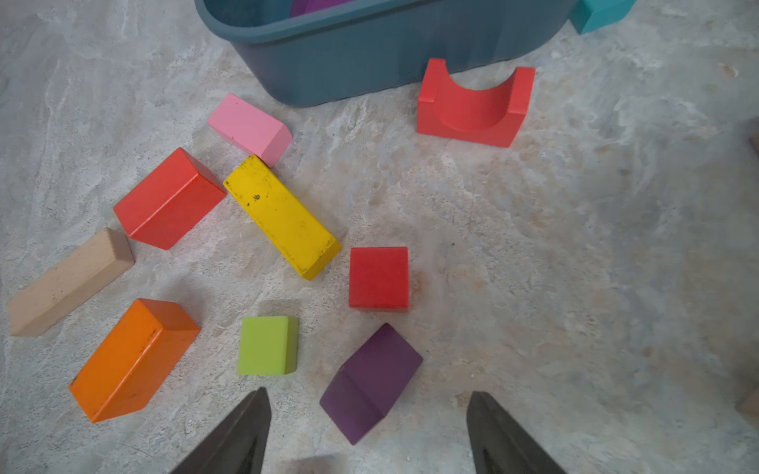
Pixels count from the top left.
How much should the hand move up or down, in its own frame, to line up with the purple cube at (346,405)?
The TCP, moving up or down in the gripper's own frame to center on the purple cube at (346,405), needs to go 3.7 cm down.

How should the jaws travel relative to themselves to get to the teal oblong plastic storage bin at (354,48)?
1.1 cm to the left, 11.7 cm up and 13.1 cm forward, relative to the hand.

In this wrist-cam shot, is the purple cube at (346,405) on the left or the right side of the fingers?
Left, as far as I can tell.

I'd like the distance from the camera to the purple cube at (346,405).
Its depth is about 13.3 cm.

